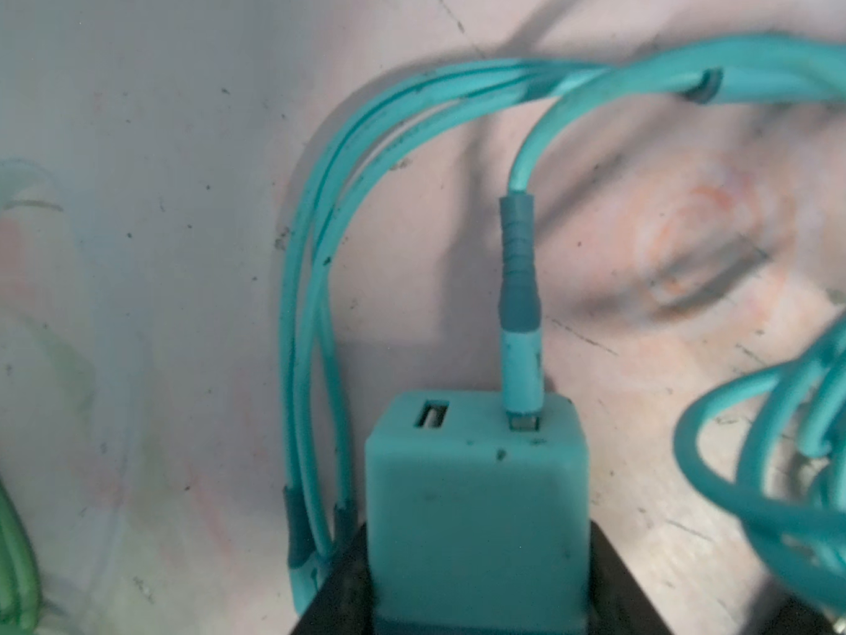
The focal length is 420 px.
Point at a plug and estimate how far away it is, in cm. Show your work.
Position in the image: (473, 510)
Edges: (366, 512), (588, 512)
Span in the image = 588 - 366 = 222 px
Physical span ~ 3.7 cm
Distance from the camera = focal length * physical span / span in the image = 420 * 3.7 / 222 = 7.0 cm
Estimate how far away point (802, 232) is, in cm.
8.1
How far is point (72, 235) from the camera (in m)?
0.109
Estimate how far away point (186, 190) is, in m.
0.102
